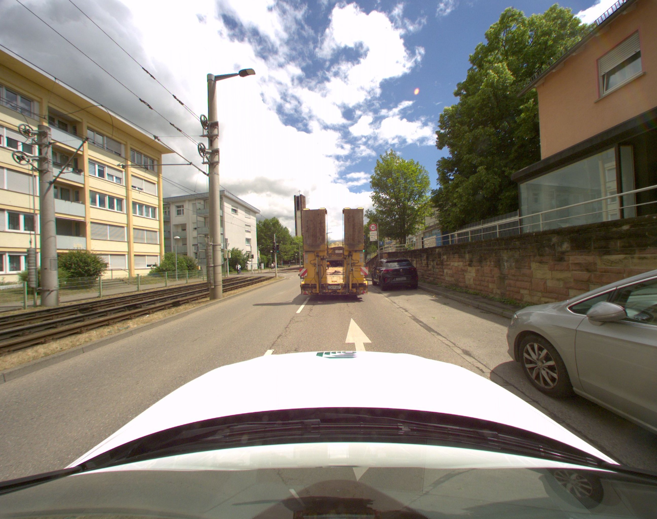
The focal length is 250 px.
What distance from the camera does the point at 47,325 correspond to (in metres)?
6.97

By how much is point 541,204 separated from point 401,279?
600 cm

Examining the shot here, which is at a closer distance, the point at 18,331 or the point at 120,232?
the point at 18,331

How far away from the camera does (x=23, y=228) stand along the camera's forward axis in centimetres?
1638

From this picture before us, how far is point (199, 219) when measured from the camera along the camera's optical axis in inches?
1732

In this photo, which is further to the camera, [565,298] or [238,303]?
[238,303]

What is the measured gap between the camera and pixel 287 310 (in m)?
7.50

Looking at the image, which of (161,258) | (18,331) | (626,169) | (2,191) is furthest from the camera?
(161,258)

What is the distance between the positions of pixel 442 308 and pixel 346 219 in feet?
14.3

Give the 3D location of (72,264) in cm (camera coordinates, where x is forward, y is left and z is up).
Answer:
(1511, 1603, -43)

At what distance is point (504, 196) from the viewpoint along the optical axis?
11669 millimetres

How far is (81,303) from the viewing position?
1165cm

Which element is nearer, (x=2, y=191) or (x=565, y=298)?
(x=565, y=298)

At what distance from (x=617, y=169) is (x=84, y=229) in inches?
1209

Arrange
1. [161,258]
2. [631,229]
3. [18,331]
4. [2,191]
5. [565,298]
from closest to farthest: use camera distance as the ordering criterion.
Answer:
[565,298]
[631,229]
[18,331]
[2,191]
[161,258]

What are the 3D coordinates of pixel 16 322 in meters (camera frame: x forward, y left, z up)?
(7.42, 9.56, -1.93)

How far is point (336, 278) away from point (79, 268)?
16736 millimetres

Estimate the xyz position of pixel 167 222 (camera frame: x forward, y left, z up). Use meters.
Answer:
(45.70, 30.83, 6.54)

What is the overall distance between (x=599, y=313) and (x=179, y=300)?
13.7m

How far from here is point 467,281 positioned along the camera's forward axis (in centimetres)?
905

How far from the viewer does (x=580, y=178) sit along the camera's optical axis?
788 centimetres

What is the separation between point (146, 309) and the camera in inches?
341

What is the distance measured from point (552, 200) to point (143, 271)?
32011 millimetres
